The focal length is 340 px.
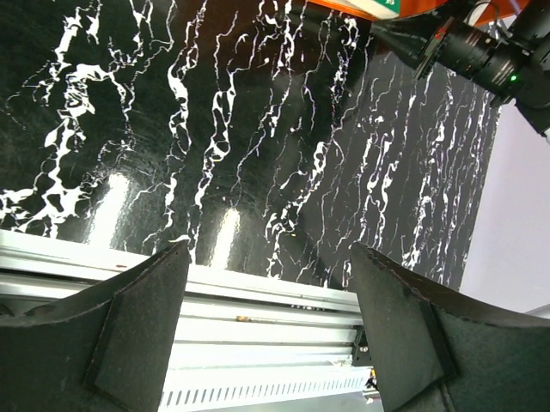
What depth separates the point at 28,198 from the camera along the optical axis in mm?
278

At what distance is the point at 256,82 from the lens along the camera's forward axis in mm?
400

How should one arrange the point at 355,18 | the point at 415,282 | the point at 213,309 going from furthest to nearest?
the point at 355,18
the point at 213,309
the point at 415,282

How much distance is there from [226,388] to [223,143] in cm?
30.3

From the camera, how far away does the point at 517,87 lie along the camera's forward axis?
1.331ft

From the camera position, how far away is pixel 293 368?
0.488 meters

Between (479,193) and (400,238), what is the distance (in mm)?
353

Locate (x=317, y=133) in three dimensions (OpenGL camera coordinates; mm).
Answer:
(58, 106, -469)

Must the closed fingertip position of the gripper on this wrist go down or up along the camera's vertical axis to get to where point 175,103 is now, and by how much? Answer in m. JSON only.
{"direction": "up", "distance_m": 0.128}

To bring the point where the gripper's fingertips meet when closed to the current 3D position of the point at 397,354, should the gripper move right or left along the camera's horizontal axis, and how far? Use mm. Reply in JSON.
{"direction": "right", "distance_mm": 38}

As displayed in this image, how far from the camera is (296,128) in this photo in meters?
0.445

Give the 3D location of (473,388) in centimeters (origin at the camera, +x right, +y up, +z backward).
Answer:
(3.8, -3.5, -6.5)

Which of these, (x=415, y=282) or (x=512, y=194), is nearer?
(x=415, y=282)

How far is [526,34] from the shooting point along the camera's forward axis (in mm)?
407

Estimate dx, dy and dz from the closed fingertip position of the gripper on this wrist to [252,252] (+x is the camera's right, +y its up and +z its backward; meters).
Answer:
(-0.028, -0.036, -0.274)

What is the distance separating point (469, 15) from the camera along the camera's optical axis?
450 mm

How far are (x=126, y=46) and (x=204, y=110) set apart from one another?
0.304 ft

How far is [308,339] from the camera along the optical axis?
1.653 feet

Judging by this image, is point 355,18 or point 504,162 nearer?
point 355,18

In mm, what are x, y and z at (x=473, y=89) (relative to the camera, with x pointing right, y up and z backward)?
(444, 269, -745)

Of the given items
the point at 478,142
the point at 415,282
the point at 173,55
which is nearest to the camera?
the point at 415,282

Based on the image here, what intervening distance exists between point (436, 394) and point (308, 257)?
16.13 inches

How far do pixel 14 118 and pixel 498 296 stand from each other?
36.49 inches

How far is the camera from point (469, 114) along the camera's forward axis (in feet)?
2.442

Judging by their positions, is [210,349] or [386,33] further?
[386,33]

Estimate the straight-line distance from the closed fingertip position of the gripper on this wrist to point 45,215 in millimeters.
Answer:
241

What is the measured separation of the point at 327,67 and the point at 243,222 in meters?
0.249
